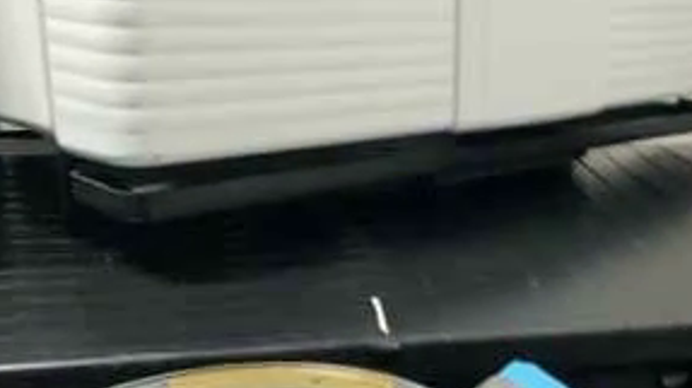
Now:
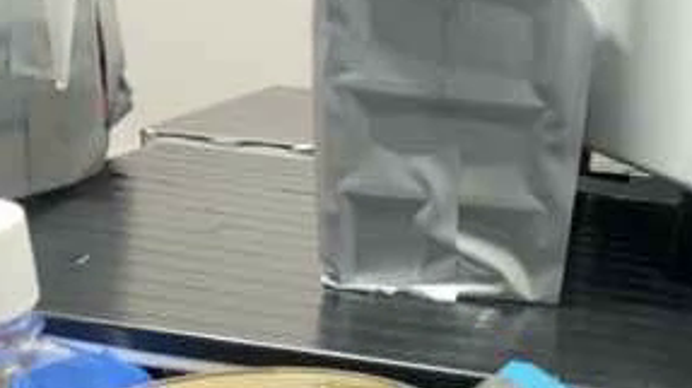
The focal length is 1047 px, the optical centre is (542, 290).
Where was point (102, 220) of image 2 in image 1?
out of view
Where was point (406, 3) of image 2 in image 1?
out of view
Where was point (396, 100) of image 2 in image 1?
out of view
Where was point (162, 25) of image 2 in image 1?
out of view
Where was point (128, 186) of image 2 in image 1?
out of view
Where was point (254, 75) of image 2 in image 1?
out of view
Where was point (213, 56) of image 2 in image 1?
out of view
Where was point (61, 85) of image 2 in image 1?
out of view
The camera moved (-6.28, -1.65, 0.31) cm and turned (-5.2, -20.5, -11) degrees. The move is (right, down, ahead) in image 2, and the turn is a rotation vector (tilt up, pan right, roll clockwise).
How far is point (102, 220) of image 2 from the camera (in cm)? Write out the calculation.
Match in image 1: out of view, so can't triangulate
Estimated depth ~ 41.3 cm
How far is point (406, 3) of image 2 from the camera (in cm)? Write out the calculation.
Match in image 1: out of view, so can't triangulate
Estimated depth ~ 33.9 cm
